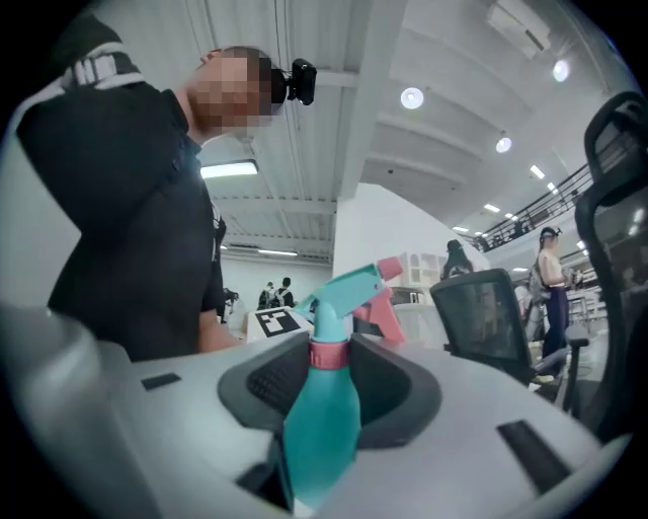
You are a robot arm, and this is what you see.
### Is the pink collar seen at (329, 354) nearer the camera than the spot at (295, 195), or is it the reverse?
the pink collar seen at (329, 354)

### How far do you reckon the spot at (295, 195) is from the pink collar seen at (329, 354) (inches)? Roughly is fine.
around 107 inches

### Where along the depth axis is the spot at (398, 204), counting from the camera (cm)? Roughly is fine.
around 317 centimetres

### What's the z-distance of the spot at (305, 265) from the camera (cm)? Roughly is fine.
around 494 centimetres

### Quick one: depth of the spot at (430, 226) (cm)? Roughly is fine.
around 304 centimetres

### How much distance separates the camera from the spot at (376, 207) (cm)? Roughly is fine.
around 306 centimetres

